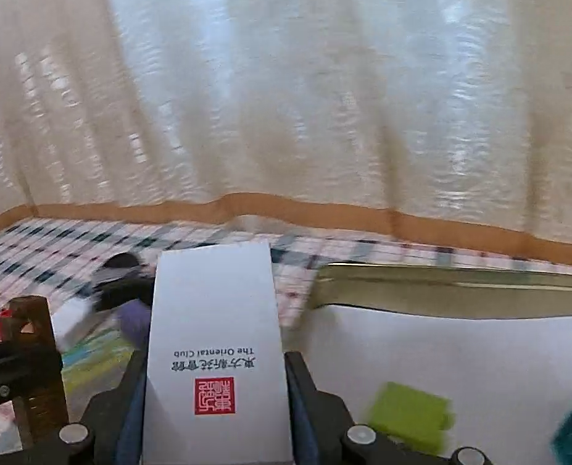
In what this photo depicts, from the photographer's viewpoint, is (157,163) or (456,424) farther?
(157,163)

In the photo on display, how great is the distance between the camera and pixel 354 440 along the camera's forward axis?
76mm

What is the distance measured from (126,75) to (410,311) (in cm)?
38.3

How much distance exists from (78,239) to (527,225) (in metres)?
0.56

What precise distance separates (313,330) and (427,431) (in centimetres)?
12.3

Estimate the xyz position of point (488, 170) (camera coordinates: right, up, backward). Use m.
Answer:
(0.196, 0.062, -0.324)

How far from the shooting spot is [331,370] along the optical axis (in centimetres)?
23.4

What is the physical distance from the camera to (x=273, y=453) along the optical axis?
8.7cm

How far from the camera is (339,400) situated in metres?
0.09

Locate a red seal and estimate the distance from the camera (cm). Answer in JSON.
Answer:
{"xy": [215, 396], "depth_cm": 9.4}

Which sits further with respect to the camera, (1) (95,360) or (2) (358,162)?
(2) (358,162)

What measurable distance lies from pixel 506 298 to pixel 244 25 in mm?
351

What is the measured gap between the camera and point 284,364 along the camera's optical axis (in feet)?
0.34

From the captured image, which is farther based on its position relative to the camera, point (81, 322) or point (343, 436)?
point (81, 322)

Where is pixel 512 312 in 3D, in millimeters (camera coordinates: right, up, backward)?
(181, -57, -255)

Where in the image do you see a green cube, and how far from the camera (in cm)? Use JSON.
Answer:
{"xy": [411, 416], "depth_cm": 16.3}

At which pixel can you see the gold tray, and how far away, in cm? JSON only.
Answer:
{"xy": [457, 280], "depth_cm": 25.9}

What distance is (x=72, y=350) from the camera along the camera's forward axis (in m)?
0.23

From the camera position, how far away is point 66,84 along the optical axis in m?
0.44

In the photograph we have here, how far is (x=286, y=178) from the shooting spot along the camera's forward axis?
421mm
